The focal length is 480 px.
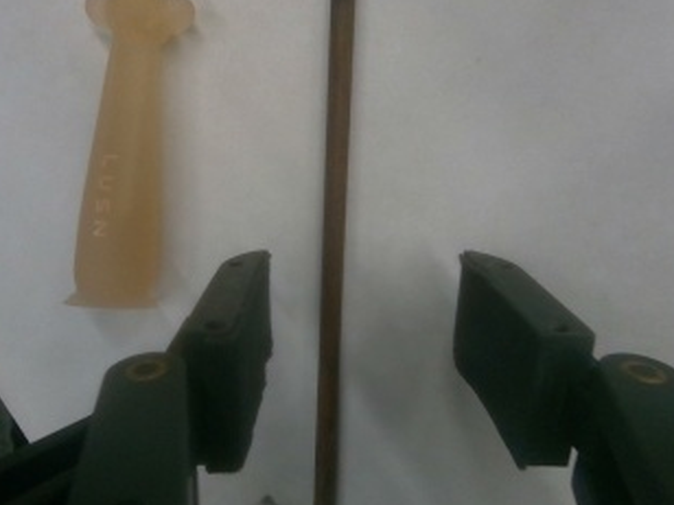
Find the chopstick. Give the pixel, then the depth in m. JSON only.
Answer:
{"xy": [333, 208], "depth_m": 0.123}

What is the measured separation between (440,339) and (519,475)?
0.129 feet

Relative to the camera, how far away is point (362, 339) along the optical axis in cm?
12.3

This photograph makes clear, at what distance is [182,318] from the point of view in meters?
0.126

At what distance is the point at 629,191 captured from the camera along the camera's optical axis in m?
0.119

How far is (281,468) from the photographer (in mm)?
124

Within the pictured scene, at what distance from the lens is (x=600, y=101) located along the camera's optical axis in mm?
120

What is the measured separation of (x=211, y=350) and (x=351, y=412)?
0.065 meters

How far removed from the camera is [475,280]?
0.289 ft

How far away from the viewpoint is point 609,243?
120 millimetres

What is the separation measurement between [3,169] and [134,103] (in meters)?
0.047

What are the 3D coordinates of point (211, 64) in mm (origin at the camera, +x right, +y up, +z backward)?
(-34, 50, -125)

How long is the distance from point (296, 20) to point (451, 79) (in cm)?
4.3

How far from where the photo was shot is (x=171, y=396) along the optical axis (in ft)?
0.198

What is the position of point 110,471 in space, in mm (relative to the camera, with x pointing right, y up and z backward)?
(-24, -23, -49)
